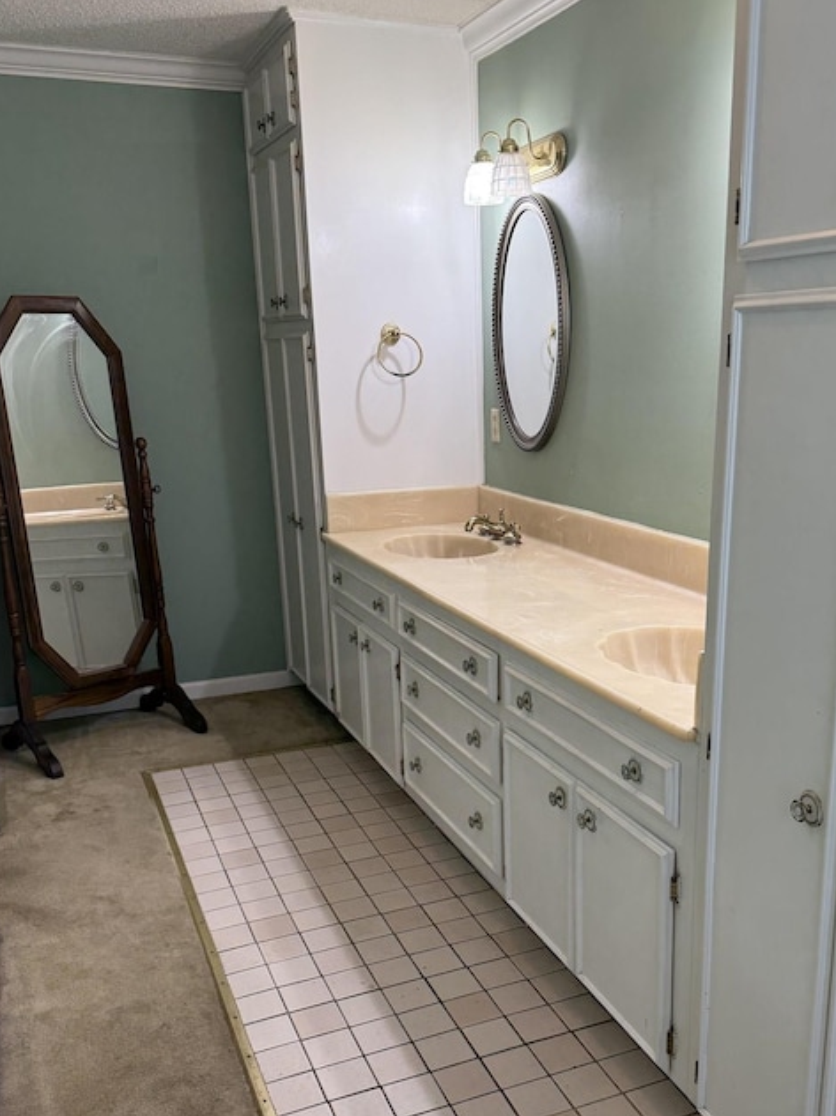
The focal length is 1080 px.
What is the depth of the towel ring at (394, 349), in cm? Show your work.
Opposite edges: (397, 325), (397, 380)
Actual size ≈ 19.0 cm
Size in pixels = 380 - 325 = 55 px
Distance from the camera = focal length × actual size / size in pixels = 1080 × 19.0 / 55 = 373.1 cm
